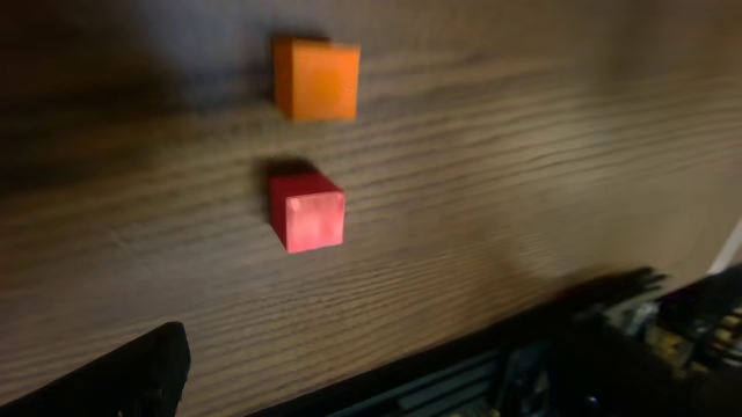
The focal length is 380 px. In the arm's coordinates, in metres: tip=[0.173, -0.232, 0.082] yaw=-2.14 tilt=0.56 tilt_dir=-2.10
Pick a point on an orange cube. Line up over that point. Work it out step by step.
Orange cube: pixel (315, 77)
Where the gripper would land: (279, 229)
Error right in the picture ≈ 0.018 m
Error up in the picture ≈ 0.059 m
Picture right, in the arm's axes = (cos(yaw), sin(yaw)) = (cos(-2.14), sin(-2.14)) = (-0.539, -0.842)
Picture up, in the arm's axes = (-sin(yaw), cos(yaw)) = (0.842, -0.539)
Move = error right × picture right + error up × picture up = 0.018 × (-0.539, -0.842) + 0.059 × (0.842, -0.539) = (0.040, -0.047) m
Target = tip + move = (0.173, -0.232) + (0.040, -0.047) = (0.213, -0.279) m
Distance to move = √(0.040² + (-0.047)²) = 0.062 m
Lined up before moving (within 0.02 m)? 0.062 ≥ 0.02, so no
